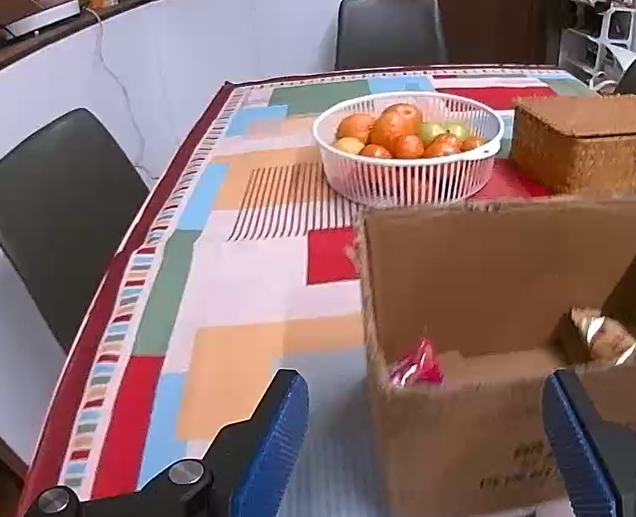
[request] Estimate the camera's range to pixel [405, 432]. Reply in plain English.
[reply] 0.20 m, roughly.
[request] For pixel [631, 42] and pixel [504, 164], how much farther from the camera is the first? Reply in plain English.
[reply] Pixel [631, 42] sits 1.06 m further back.
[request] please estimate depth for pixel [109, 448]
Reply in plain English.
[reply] Pixel [109, 448] sits about 0.35 m away.
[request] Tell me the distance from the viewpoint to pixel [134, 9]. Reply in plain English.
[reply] I'd say 1.53 m.
